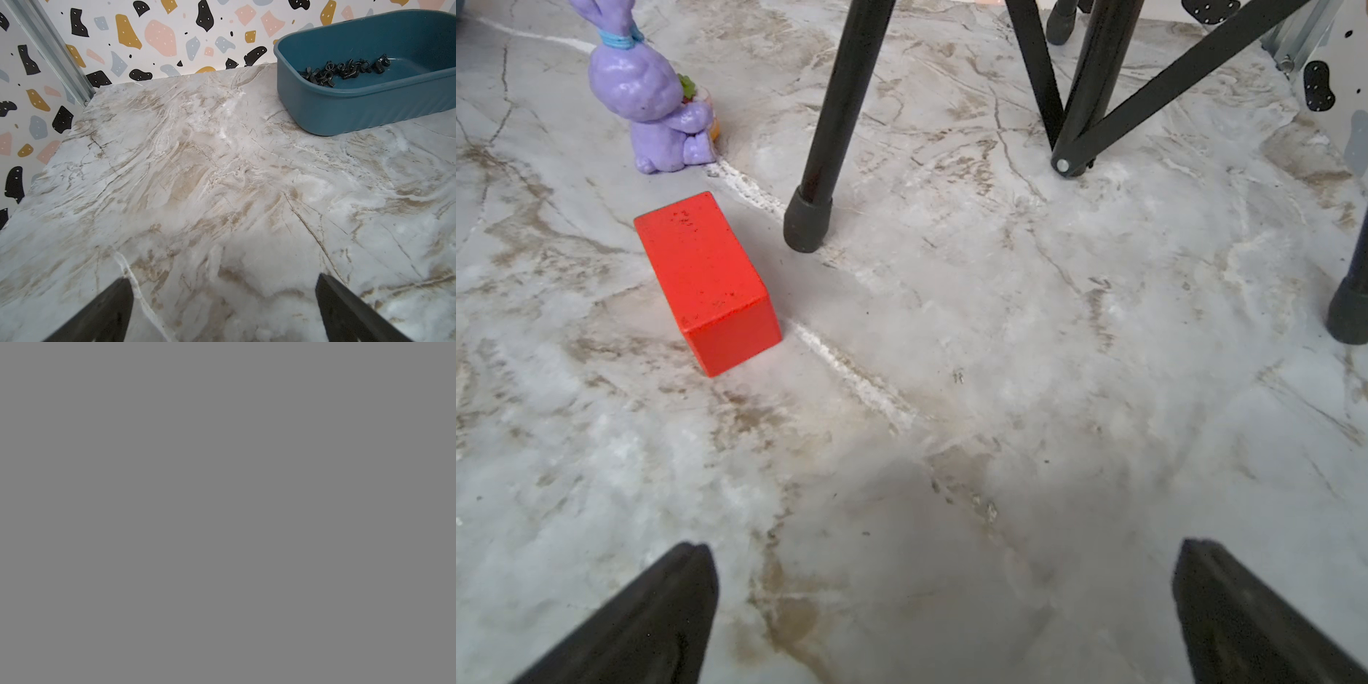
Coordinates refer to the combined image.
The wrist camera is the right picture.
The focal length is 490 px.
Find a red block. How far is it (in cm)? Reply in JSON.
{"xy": [709, 279], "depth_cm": 16.4}
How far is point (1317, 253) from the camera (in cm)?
23.4
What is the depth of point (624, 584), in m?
0.136
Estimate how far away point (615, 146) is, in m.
0.242
